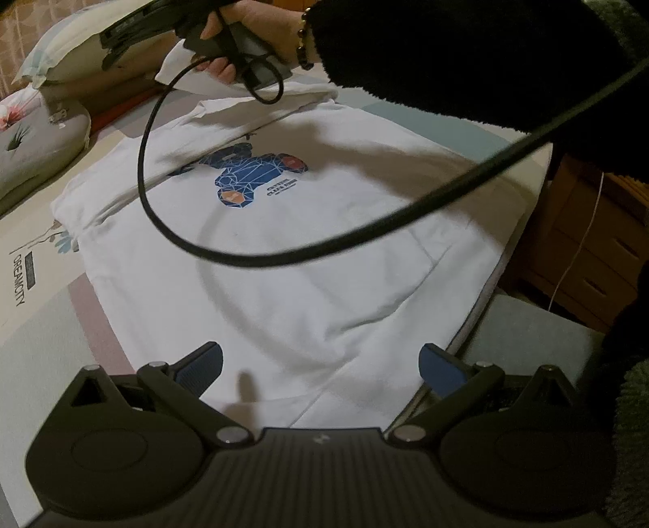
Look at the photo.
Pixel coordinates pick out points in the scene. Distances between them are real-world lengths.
(1) How long would a straight line from pixel <185, 100> to pixel <109, 140> be? Reply in plain English.
Solution: I'd say 7.1 in.
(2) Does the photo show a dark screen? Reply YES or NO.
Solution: NO
(3) For my depth test, please say which of the white T-shirt at <280, 227> and pixel <449, 414> is the farther object. Reply in plain English.
Solution: The farther one is the white T-shirt at <280, 227>.
